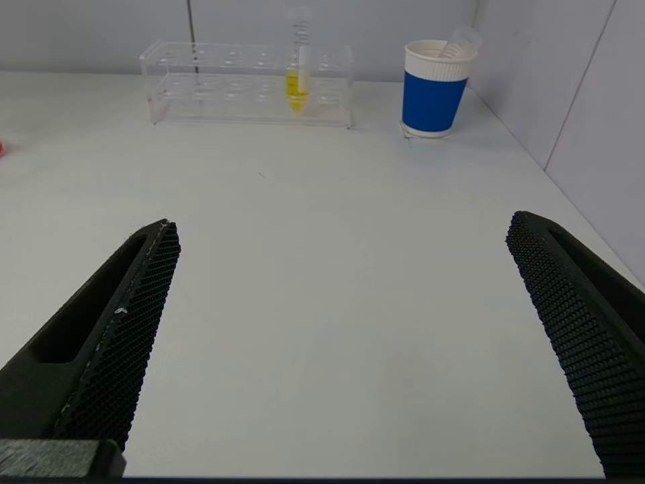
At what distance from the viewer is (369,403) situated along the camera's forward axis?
237mm

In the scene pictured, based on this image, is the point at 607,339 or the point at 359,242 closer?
the point at 607,339

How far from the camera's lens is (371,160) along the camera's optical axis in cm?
46.4

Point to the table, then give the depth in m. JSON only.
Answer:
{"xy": [307, 283], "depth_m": 0.310}

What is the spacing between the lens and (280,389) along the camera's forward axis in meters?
0.241

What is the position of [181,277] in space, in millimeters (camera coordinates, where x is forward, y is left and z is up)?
(308, 101, -25)

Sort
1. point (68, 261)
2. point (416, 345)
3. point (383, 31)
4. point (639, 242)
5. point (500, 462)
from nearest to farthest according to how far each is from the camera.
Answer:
1. point (500, 462)
2. point (416, 345)
3. point (68, 261)
4. point (639, 242)
5. point (383, 31)

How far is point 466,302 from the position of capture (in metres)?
0.304

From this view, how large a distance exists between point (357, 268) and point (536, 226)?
0.699 ft

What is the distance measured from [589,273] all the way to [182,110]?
0.509 meters

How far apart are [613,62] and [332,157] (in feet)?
0.836

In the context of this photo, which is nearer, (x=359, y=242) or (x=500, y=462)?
(x=500, y=462)

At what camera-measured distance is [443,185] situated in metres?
0.428

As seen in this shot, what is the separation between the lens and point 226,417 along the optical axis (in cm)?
22.7

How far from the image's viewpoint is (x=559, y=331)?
101 millimetres

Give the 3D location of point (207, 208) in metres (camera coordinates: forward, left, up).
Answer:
(0.377, 0.100, 0.029)

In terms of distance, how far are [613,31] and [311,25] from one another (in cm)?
39.4

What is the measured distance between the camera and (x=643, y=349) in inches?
3.10
